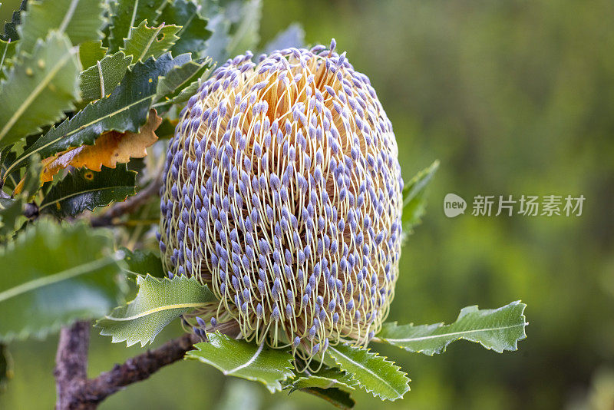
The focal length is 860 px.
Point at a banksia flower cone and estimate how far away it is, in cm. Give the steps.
Pixel: (286, 202)
Endpoints: (270, 54), (302, 361)
Size in pixels = sqrt((302 - 270)^2 + (361 - 54)^2) = 309 px
Physical size: about 10.8 cm
Distance from the camera = focal length * physical size / size in pixels = 860 * 10.8 / 309 = 30.1 cm
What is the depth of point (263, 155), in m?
0.291
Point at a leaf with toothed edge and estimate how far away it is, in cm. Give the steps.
Pixel: (108, 110)
Endpoints: (10, 170), (188, 57)
Size in pixels = sqrt((188 - 10)^2 + (170 - 57)^2) = 211 px
Physical size: about 6.9 cm
Distance from the camera = focal length * physical size / size in pixels = 860 * 6.9 / 211 = 28.1 cm
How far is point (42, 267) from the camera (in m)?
0.225
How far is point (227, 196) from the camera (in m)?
0.291
